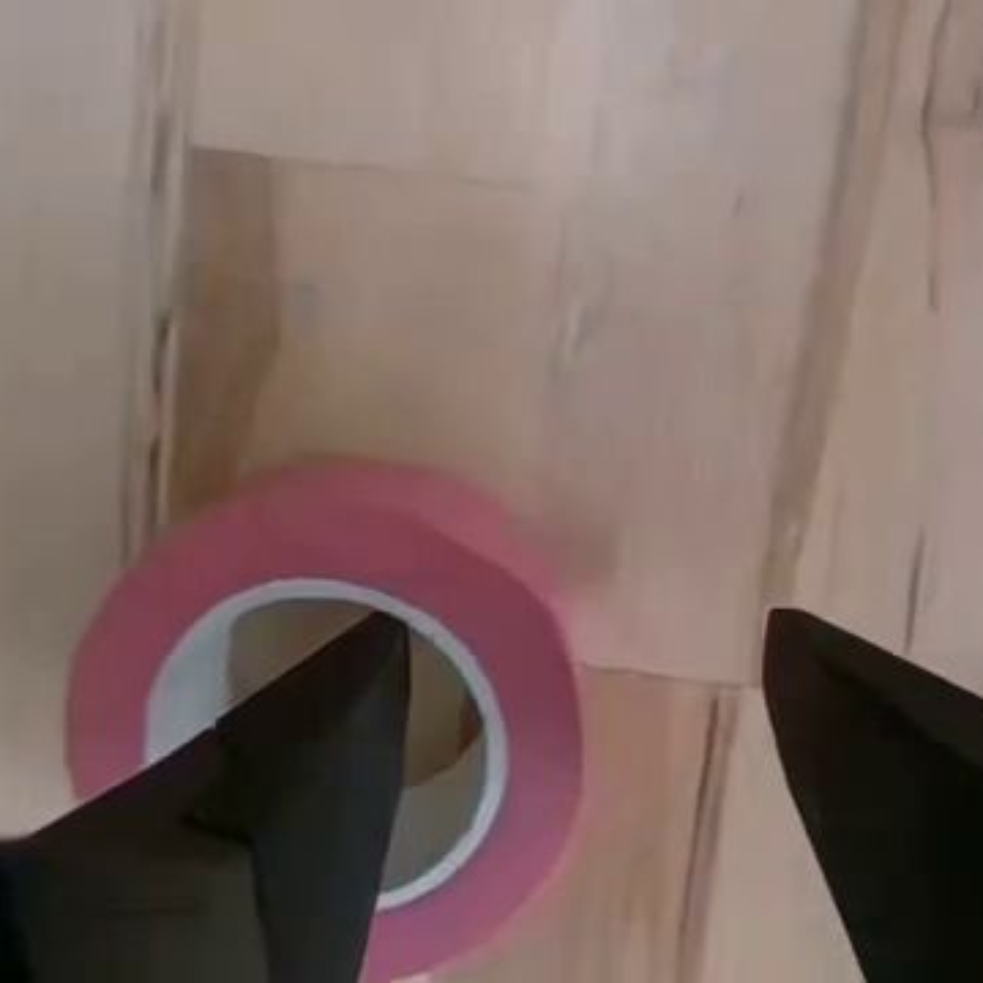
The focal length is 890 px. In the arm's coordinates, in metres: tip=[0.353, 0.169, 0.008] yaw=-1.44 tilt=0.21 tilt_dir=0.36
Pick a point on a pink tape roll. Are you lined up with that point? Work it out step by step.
Pink tape roll: at (386, 531)
Spot straight below the gripper: (597, 605)
Gap right in the image ≈ -0.024 m
Gap up in the image ≈ 0.015 m
Image right, in the arm's axes = (cos(yaw), sin(yaw)) = (cos(-1.44), sin(-1.44)) = (0.130, -0.991)
Image up, in the arm's axes = (-sin(yaw), cos(yaw)) = (0.991, 0.130)
Move = gap right * image right + gap up * image up = -0.024 * (0.130, -0.991) + 0.015 * (0.991, 0.130) = (0.012, 0.026) m
Goal = tip + move = (0.353, 0.169) + (0.012, 0.026) = (0.365, 0.195) m
Distance to move = sqrt(0.012^2 + 0.026^2) = 0.029 m
Lined up (within 0.02 m)? 0.029 >= 0.02, so no
